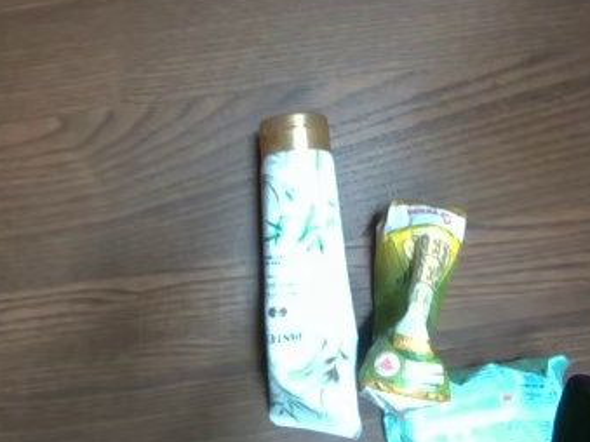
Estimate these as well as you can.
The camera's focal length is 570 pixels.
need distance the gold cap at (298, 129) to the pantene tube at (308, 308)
roughly 11.7 cm
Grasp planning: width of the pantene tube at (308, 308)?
roughly 5.4 cm
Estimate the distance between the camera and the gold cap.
roughly 37.6 cm
